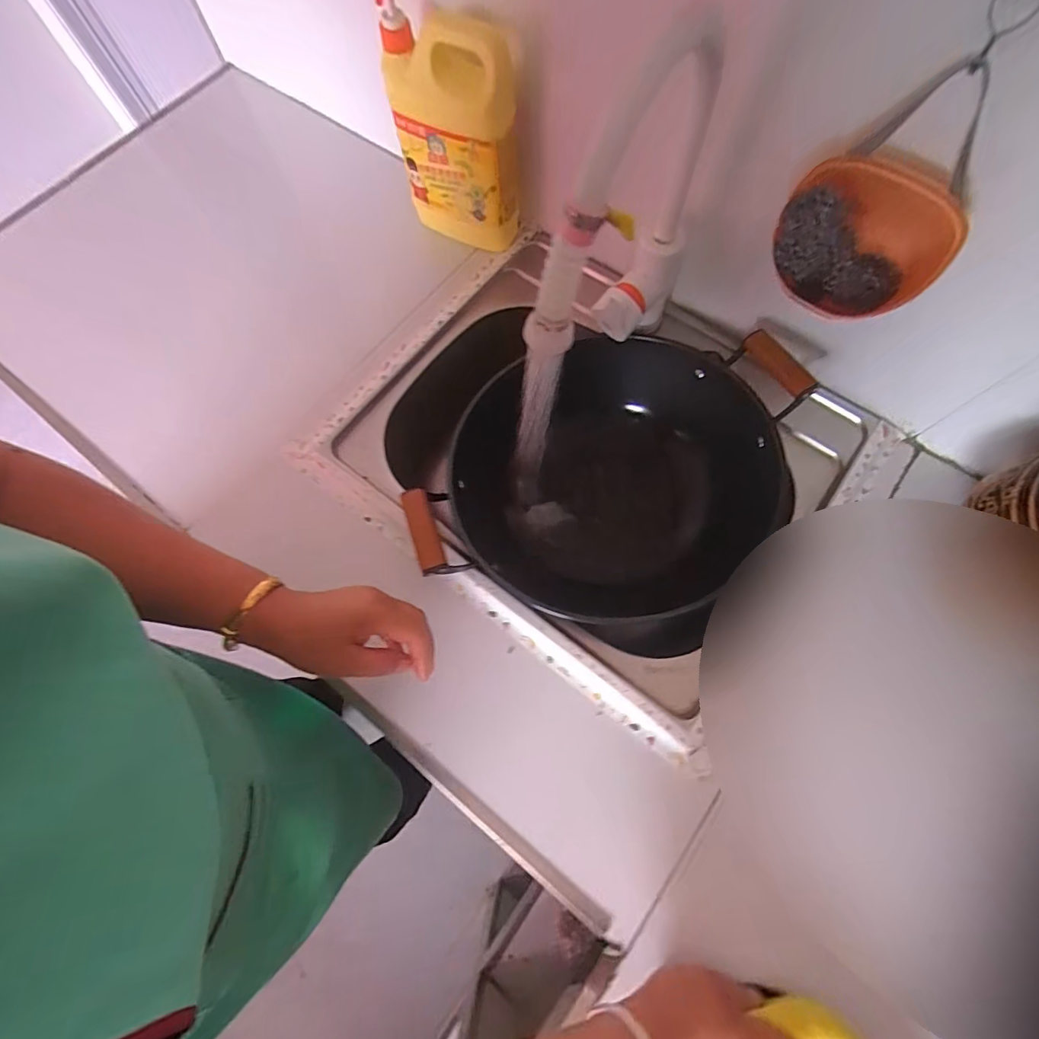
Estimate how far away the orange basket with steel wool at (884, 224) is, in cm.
38.4
